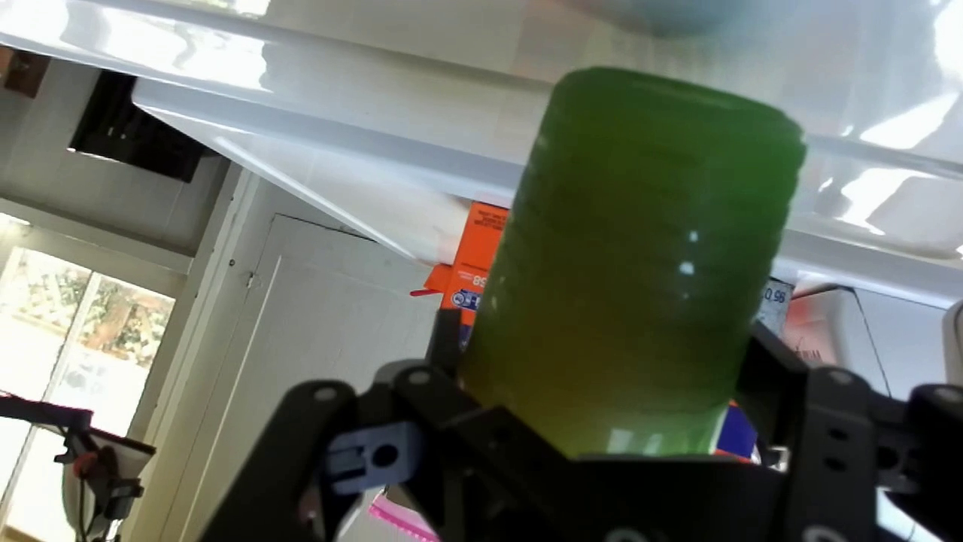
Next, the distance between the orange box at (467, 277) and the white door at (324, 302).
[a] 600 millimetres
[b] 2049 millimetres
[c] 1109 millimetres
c
